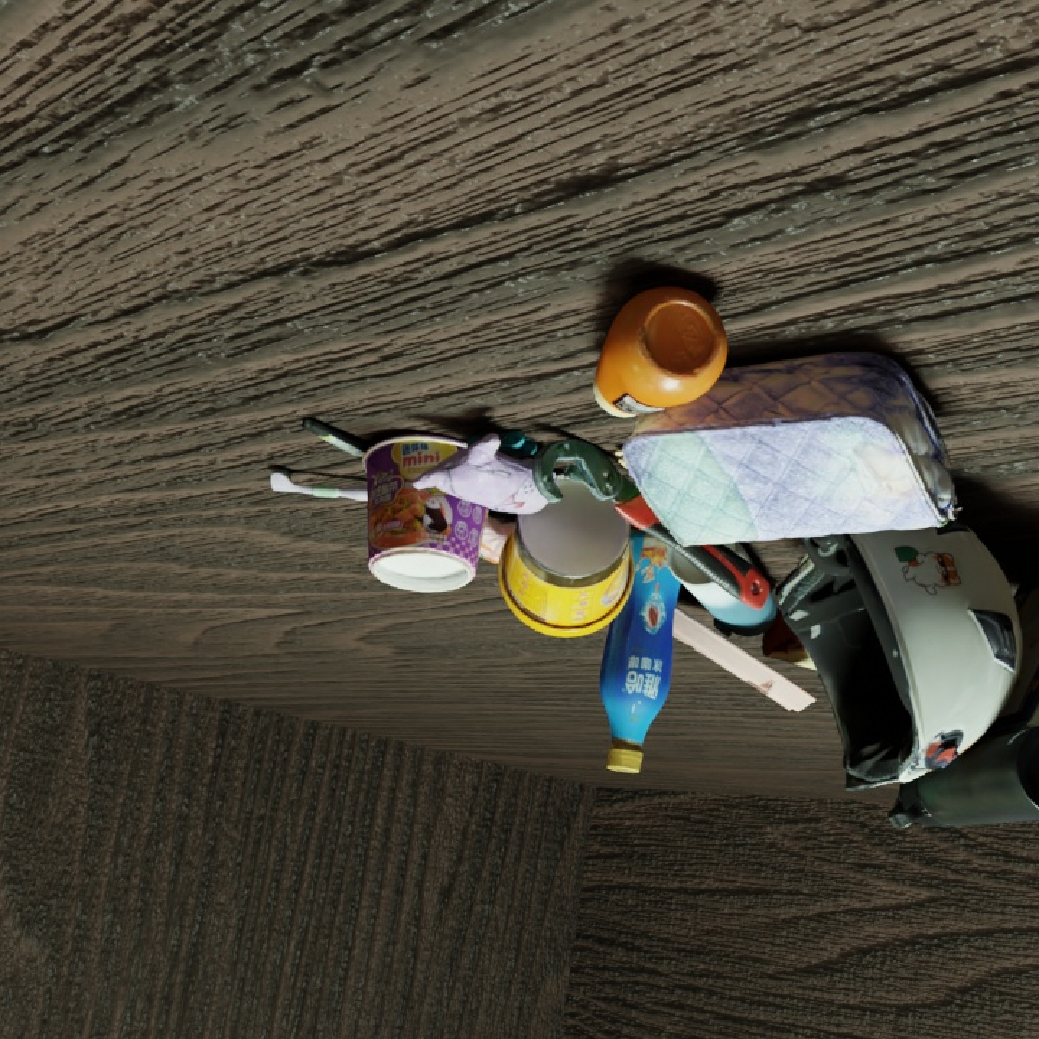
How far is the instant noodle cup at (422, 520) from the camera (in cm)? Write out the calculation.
Opposite edges: (424, 435), (424, 593)
Real size across the view: about 12.7 cm
Size in the image = 593 - 435 = 158 px
Focal length: about 1320 px
Distance = focal length * real size / size in the image = 1320 * 12.7 / 158 = 106.1 cm
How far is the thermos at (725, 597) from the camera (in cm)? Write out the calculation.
Opposite edges: (694, 546), (767, 630)
Real size across the view: about 10.4 cm
Size in the image = sqrt((767 - 694)^2 + (630 - 546)^2) = 111 px
Distance = focal length * real size / size in the image = 1320 * 10.4 / 111 = 123.7 cm
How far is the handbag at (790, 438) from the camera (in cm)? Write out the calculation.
Opposite edges: (625, 463), (941, 438)
Real size across the view: about 20.5 cm
Size in the image = sqrt((941 - 625)^2 + (463 - 438)^2) = 317 px
Distance = focal length * real size / size in the image = 1320 * 20.5 / 317 = 85.4 cm
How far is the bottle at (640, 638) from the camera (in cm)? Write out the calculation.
Opposite edges: (652, 536), (619, 773)
Real size across the view: about 21.7 cm
Size in the image = sqrt((652 - 619)^2 + (773 - 536)^2) = 239 px
Distance = focal length * real size / size in the image = 1320 * 21.7 / 239 = 119.8 cm
